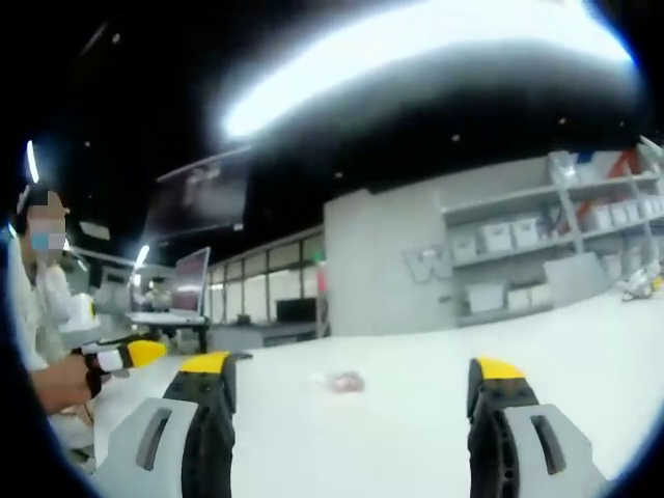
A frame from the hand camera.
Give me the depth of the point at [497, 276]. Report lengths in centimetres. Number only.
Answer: 219.9
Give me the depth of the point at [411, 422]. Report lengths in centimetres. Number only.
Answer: 20.5
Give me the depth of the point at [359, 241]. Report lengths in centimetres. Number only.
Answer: 305.4
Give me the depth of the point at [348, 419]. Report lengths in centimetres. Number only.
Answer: 23.5
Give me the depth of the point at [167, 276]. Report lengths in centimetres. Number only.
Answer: 352.0
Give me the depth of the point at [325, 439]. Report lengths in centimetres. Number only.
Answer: 18.5
